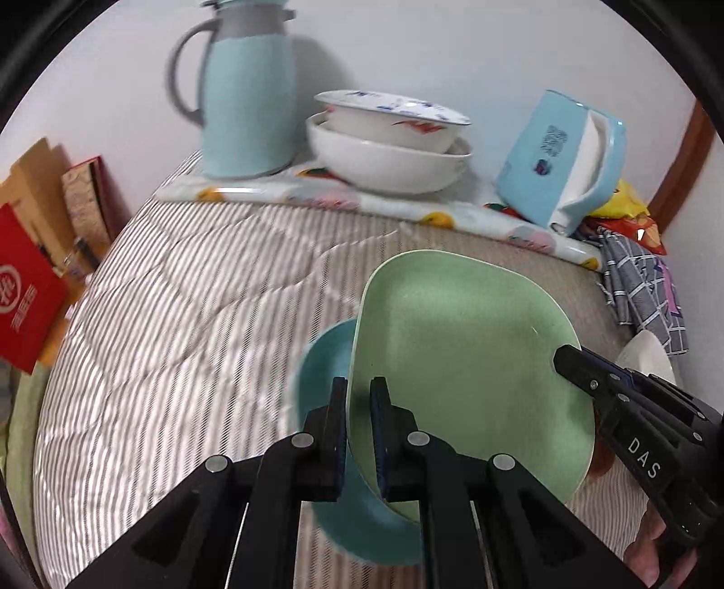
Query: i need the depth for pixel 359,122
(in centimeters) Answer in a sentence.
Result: The photo places pixel 359,122 at a depth of 22.0 cm.
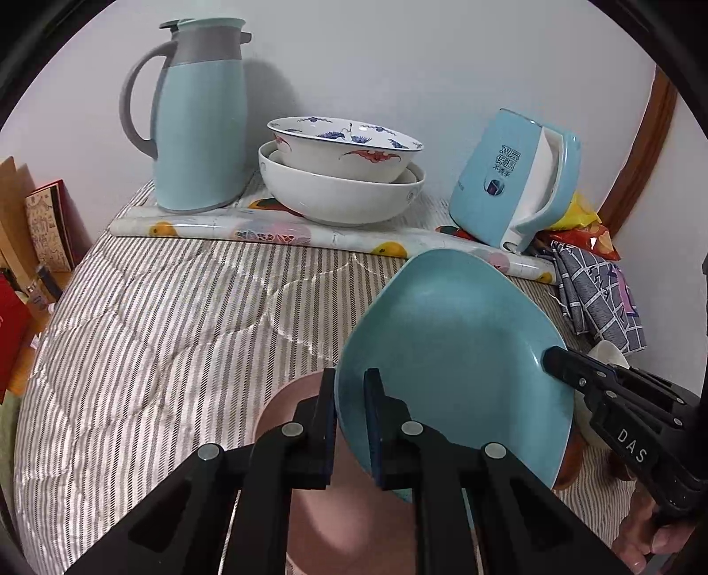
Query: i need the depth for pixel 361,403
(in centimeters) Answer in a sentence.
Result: The photo places pixel 361,403 at a depth of 11.5 cm.
